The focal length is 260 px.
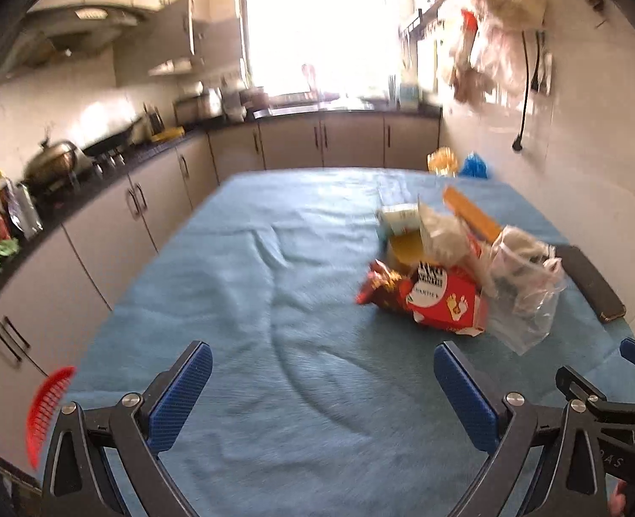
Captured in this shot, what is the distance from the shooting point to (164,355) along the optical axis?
20.5cm

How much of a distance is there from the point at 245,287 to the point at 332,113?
4.490ft

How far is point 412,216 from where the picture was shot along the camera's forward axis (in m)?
0.26

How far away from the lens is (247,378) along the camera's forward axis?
0.19 meters

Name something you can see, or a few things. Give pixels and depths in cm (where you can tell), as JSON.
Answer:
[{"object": "clear plastic cup", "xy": [522, 298]}, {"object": "orange carton", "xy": [474, 216], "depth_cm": 28.9}, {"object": "dark red snack wrapper", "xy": [378, 288], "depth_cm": 23.1}, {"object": "black phone", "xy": [592, 285]}]

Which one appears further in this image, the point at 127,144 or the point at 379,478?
the point at 127,144

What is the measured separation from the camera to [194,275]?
0.30 metres

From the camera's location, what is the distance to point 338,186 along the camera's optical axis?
49.7 centimetres

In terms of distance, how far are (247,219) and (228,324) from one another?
0.712ft

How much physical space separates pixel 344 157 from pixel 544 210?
1161 millimetres

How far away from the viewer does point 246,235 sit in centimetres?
37.1

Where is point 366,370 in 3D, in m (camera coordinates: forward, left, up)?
(0.192, -0.039, -0.089)

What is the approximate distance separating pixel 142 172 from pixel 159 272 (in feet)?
3.06

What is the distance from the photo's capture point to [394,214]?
26.7 centimetres

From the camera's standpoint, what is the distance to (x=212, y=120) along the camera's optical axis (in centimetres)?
143.0

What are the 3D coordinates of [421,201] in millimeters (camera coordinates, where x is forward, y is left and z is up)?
(432, -185, 103)

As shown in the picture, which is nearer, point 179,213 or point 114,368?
point 114,368

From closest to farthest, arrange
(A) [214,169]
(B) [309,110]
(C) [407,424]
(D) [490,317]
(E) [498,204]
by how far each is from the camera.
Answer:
(C) [407,424] < (D) [490,317] < (E) [498,204] < (B) [309,110] < (A) [214,169]
